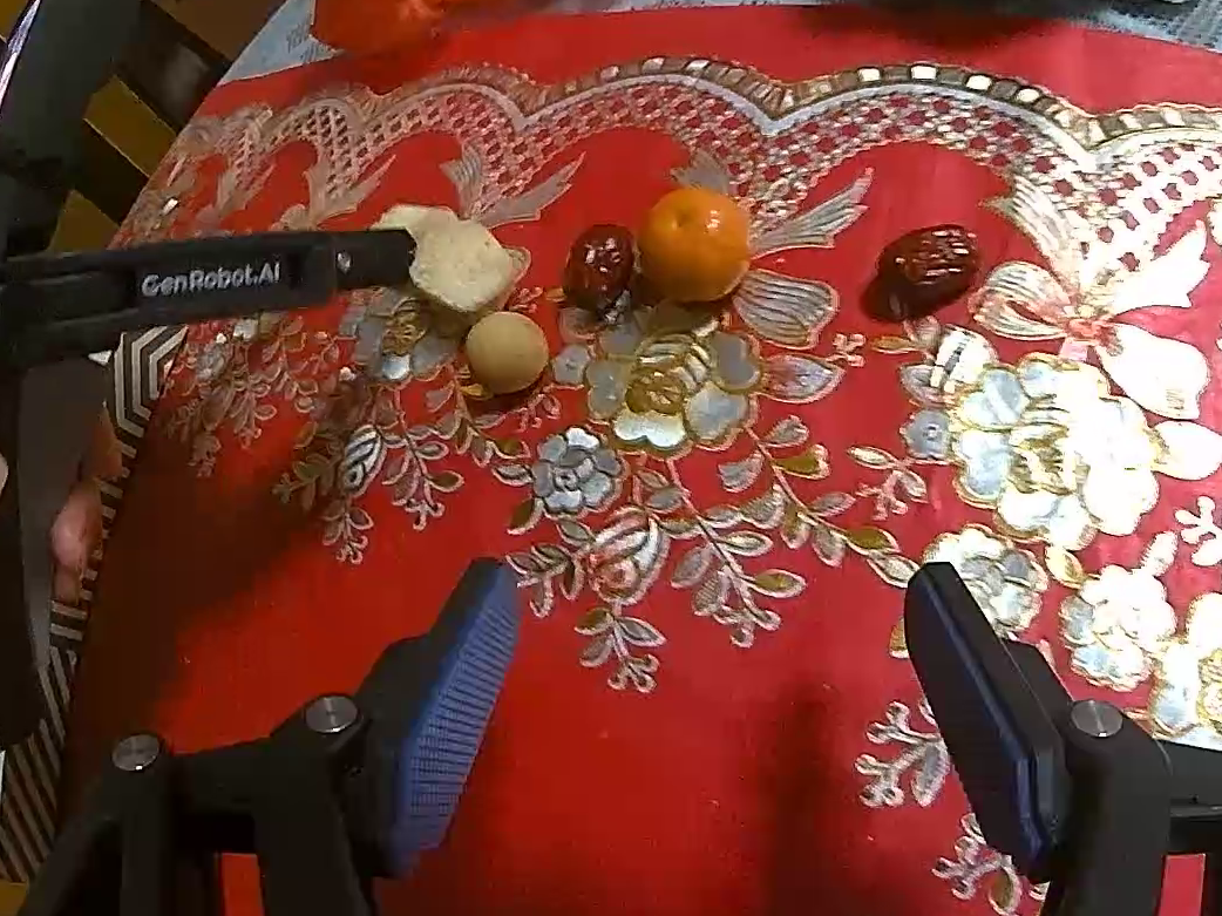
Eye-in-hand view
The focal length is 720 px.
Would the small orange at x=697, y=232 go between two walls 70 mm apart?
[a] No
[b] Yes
[b] Yes
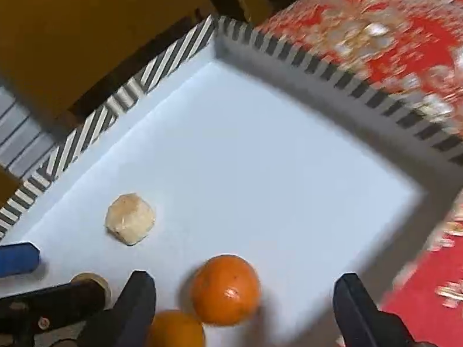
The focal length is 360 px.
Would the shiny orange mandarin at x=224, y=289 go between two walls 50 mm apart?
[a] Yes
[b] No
[a] Yes
